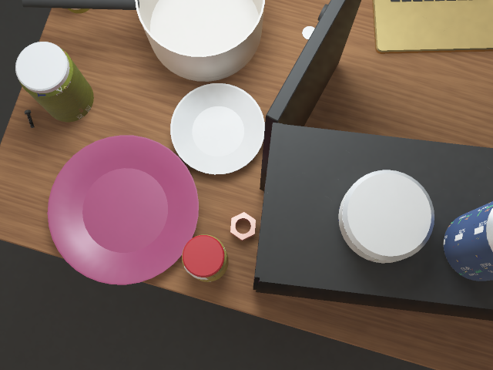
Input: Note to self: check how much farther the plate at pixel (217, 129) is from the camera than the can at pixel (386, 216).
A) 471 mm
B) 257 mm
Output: A) 471 mm
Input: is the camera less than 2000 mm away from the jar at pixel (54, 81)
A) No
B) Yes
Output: B) Yes
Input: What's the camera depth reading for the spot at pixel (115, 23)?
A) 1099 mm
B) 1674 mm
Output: A) 1099 mm
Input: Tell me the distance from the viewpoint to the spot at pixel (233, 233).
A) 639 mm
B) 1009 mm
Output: B) 1009 mm
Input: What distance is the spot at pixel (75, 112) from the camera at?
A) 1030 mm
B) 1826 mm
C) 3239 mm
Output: A) 1030 mm
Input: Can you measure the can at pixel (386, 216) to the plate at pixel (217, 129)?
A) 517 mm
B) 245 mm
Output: A) 517 mm
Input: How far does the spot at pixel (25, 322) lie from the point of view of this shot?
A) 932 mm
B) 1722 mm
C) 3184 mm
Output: B) 1722 mm
